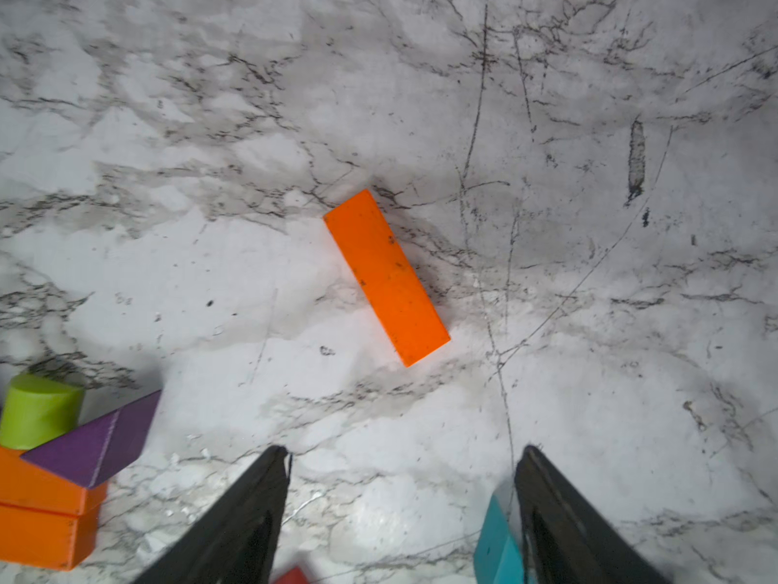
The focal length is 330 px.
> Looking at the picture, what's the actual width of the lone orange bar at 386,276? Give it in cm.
2.9 cm
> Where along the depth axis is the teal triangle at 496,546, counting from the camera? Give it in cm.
16.7 cm
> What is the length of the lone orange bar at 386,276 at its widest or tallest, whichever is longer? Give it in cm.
8.9 cm
